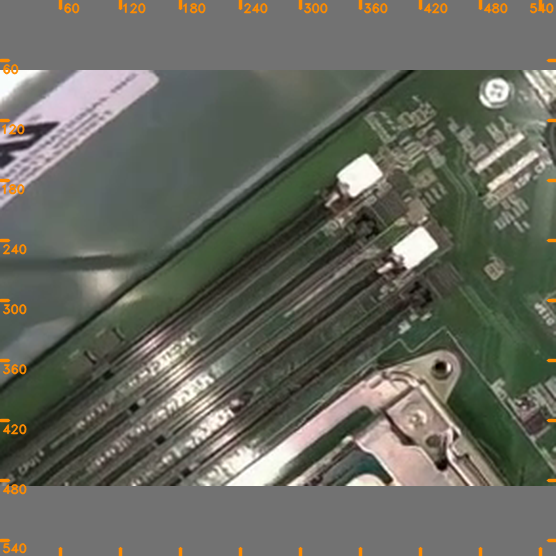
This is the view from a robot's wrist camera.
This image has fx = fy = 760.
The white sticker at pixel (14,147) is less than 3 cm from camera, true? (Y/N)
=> N.
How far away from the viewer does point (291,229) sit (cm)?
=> 18.9 cm.
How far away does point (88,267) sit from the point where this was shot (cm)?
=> 15.6 cm.
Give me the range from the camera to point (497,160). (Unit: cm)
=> 18.6 cm.
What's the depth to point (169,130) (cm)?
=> 11.0 cm.
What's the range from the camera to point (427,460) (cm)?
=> 18.4 cm.
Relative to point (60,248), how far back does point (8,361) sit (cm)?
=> 7.0 cm.
